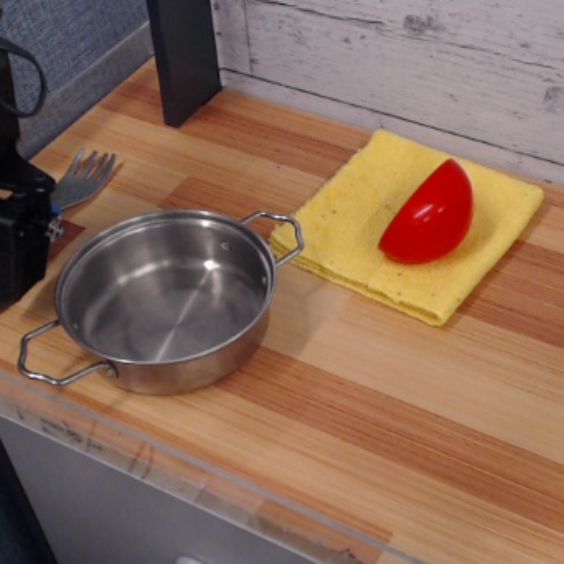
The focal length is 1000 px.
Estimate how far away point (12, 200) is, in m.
0.446
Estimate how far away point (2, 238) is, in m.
0.446
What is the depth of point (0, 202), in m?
0.457
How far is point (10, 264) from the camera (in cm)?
45.4
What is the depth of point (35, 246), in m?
0.476
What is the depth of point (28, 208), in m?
0.447
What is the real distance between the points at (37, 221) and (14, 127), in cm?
5.2
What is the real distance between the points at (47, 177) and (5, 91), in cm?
4.6
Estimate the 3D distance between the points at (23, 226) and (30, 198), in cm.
1.3
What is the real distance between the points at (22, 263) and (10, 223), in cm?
2.2
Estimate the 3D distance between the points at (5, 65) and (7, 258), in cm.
8.6
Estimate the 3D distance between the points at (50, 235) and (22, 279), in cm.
2.8
